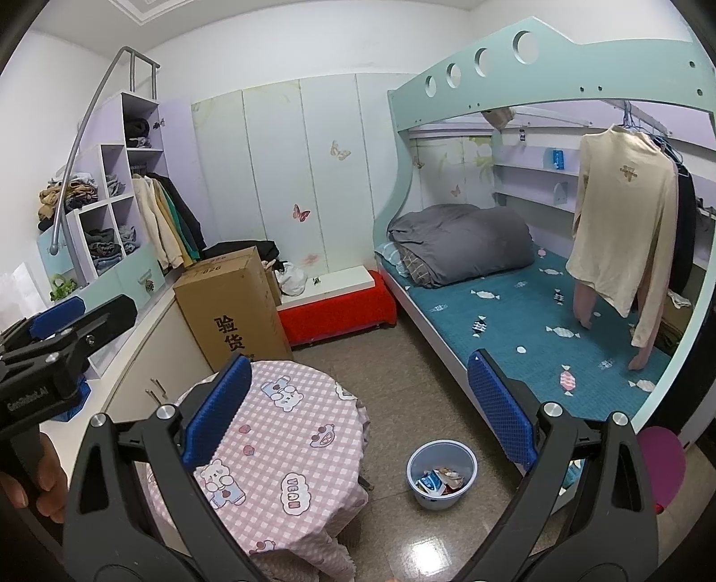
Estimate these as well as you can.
**Question:** between point (476, 221) and point (288, 406) which is further from camera
**Answer:** point (476, 221)

**Question:** Please report the distance between the lens and point (426, 140). In centimetres, please. Leave out the unit.
**Answer:** 186.7

**Question:** please estimate depth for point (343, 481)
In centimetres, please. Leave out the unit.
**Answer:** 40.7

**Question:** Can you estimate how far point (254, 439) is from point (288, 406) in centimetres? Leave out the unit.
**Answer:** 12.3

**Question:** How far away does point (254, 439) sit from the point where this was shot in centimetres? Leave out the unit.
**Answer:** 51.1

**Question:** What distance separates point (460, 425) from the camera in centimetres? Leave out the unit.
**Answer:** 114.2

